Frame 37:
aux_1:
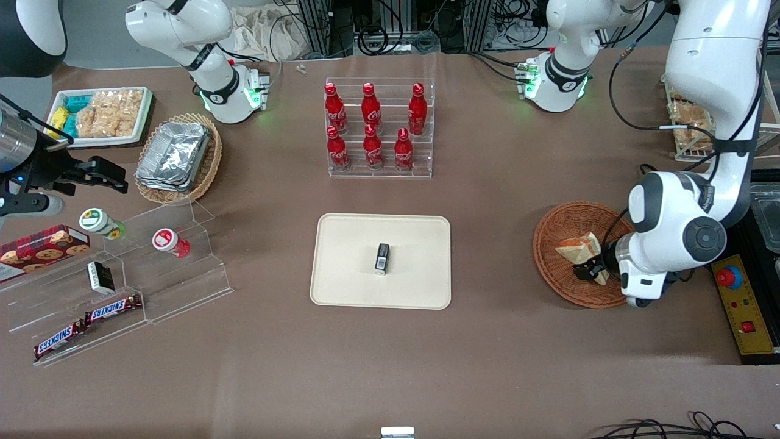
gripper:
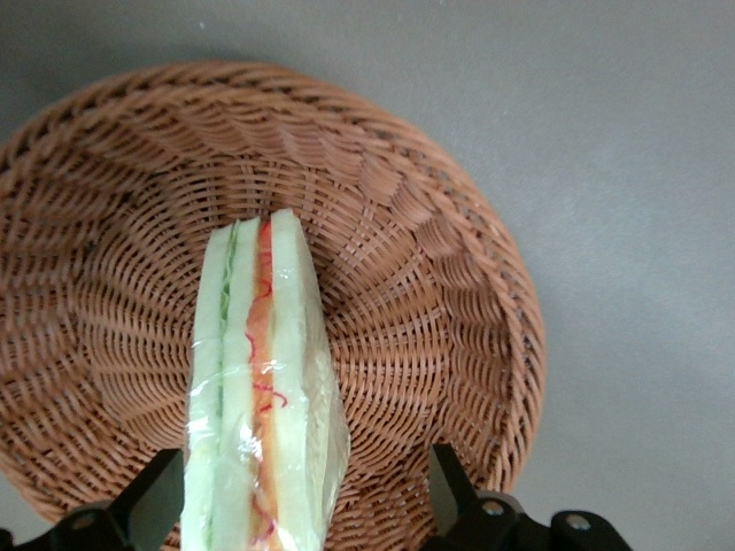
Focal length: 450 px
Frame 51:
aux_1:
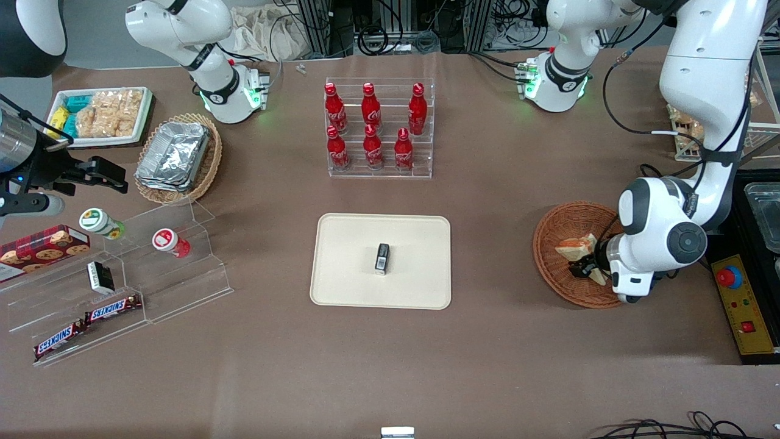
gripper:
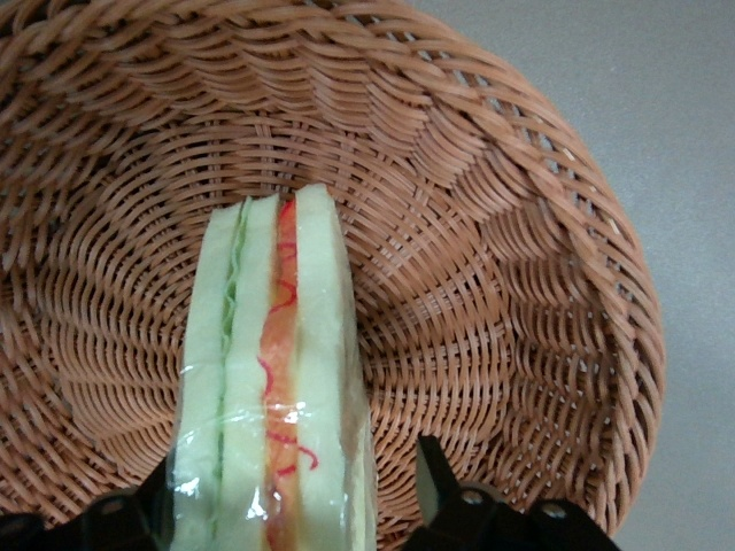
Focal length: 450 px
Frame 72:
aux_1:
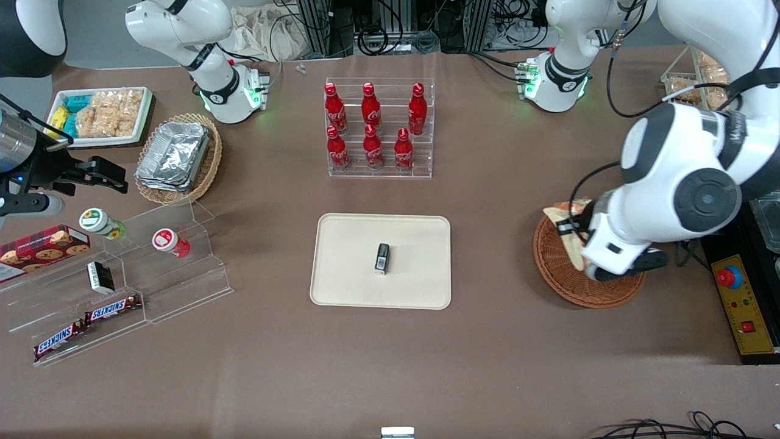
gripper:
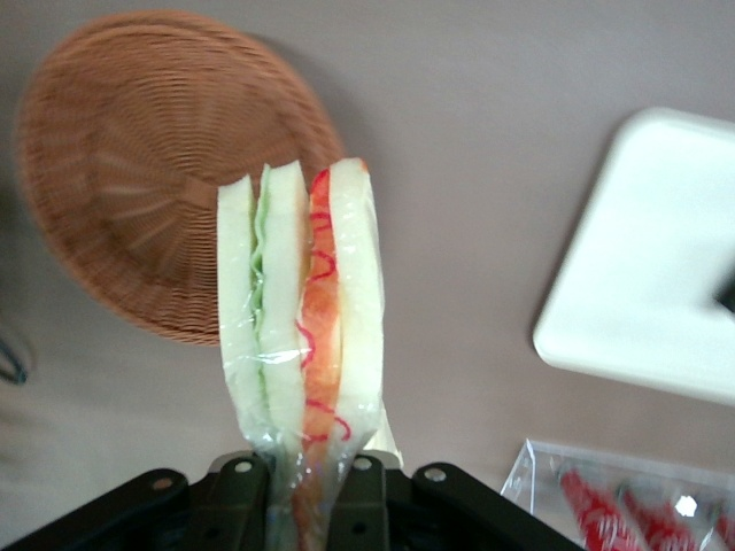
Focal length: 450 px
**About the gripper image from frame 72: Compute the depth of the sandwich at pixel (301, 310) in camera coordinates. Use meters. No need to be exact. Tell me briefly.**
The depth is 0.12 metres.

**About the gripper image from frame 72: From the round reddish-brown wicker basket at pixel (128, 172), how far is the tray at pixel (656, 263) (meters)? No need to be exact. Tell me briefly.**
Straight line: 0.52 metres.

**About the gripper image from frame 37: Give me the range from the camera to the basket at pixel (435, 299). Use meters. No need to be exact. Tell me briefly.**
0.24 metres.

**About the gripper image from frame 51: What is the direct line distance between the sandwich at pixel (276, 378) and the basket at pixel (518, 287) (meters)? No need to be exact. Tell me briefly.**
Roughly 0.10 metres in a straight line.

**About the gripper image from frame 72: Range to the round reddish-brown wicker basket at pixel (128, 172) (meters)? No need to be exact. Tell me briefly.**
0.42 metres from the camera.

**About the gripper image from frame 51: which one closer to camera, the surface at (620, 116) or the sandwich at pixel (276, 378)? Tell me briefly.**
The sandwich at pixel (276, 378) is nearer the lens.

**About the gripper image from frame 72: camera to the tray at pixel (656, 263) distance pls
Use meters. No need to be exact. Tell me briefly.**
It's roughly 0.44 metres from the lens.

